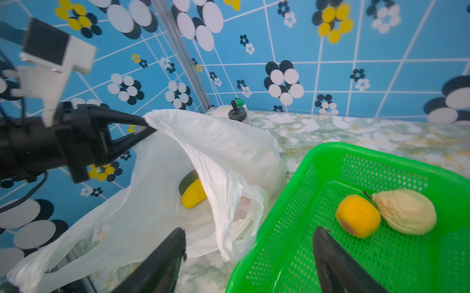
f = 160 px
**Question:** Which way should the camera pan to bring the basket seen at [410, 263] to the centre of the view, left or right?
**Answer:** right

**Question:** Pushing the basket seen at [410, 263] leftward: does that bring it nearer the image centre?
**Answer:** yes

